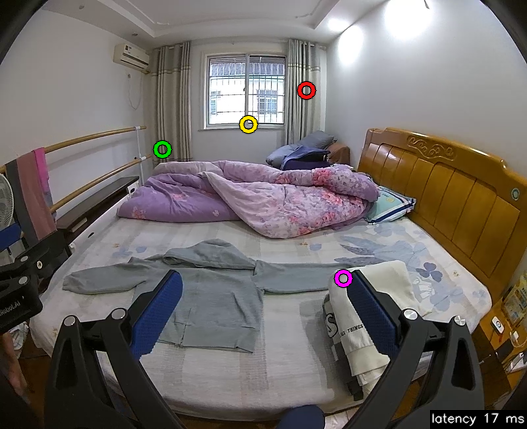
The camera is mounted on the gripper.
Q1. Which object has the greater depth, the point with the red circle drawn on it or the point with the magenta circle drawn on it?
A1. point with the red circle drawn on it

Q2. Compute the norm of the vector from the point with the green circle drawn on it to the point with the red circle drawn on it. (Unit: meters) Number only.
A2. 2.83

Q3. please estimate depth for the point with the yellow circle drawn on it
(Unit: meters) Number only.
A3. 3.38

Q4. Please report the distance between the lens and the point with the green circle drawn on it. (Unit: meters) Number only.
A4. 3.28

